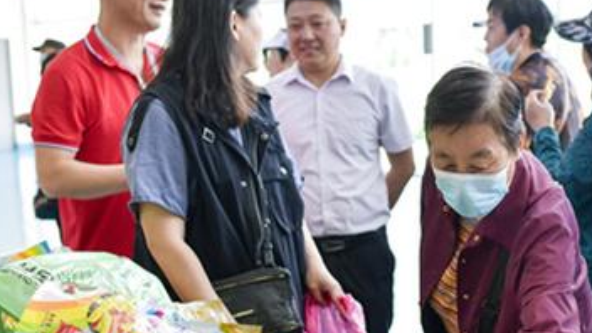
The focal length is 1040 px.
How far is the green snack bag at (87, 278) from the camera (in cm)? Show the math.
Edge pixels: (0, 265), (174, 303)
Actual span ~ 26.0 cm
Span in the image = sqrt((174 - 0)**2 + (303 - 265)**2) = 178 px
Distance = focal length * actual span / span in the image = 1040 * 26.0 / 178 = 151.9 cm
